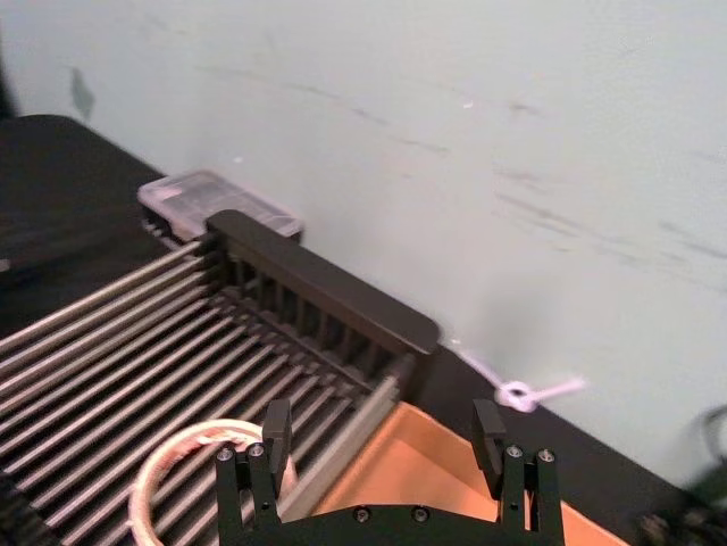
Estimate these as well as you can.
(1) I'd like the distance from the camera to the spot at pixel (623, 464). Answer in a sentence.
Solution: The camera sees the spot at pixel (623, 464) at a depth of 335 millimetres.
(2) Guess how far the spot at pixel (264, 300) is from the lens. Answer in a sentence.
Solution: Relative to the camera, the spot at pixel (264, 300) sits at a depth of 383 millimetres.
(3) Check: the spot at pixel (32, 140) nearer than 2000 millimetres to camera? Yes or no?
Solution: yes
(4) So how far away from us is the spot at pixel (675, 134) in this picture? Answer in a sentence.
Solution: From where the picture was taken, the spot at pixel (675, 134) is about 231 millimetres away.
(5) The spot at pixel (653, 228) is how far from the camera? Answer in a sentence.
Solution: By my estimate, the spot at pixel (653, 228) is 258 millimetres from the camera.
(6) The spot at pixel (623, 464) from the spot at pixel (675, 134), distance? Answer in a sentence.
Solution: Going straight from the spot at pixel (623, 464) to the spot at pixel (675, 134) covers 242 millimetres.
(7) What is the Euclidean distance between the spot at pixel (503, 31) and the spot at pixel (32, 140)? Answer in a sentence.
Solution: The 3D distance between the spot at pixel (503, 31) and the spot at pixel (32, 140) comes to 656 millimetres.
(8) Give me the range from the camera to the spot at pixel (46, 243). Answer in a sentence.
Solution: Measured from the camera, the spot at pixel (46, 243) is 455 millimetres away.
